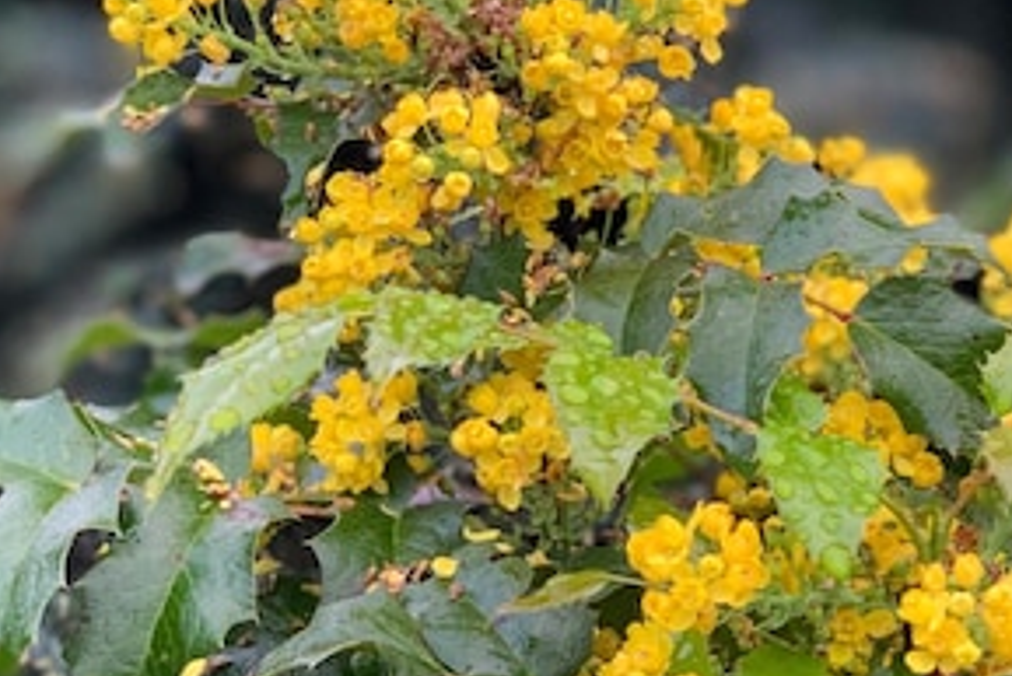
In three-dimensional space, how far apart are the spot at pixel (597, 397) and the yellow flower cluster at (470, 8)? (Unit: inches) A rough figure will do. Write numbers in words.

Three inches.

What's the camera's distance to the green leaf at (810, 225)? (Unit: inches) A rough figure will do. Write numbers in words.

Twenty-four inches.

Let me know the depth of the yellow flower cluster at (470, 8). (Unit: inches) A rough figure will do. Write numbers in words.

Twenty-four inches.

